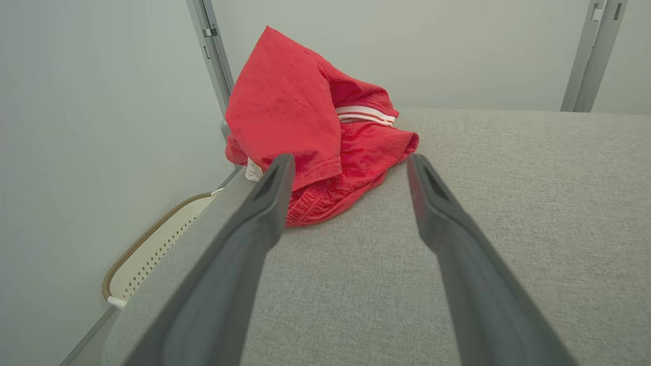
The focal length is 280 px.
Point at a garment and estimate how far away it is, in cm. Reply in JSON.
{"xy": [303, 122], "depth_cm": 30.5}
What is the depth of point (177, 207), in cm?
69.1
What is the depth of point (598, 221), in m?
0.251
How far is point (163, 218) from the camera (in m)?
0.656
